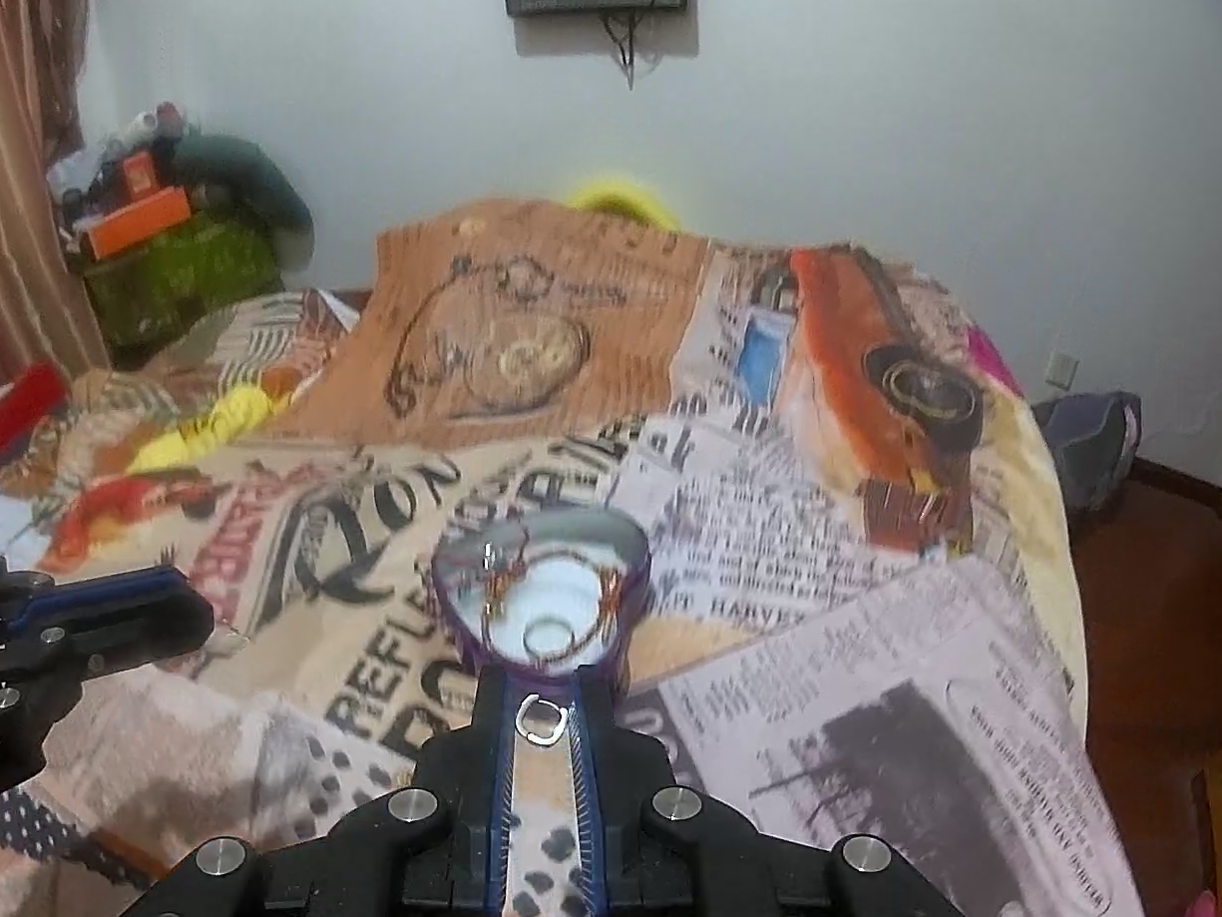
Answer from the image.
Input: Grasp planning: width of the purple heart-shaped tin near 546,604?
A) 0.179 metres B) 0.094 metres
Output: B
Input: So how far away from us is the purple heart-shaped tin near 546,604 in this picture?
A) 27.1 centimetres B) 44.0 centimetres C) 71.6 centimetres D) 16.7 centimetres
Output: A
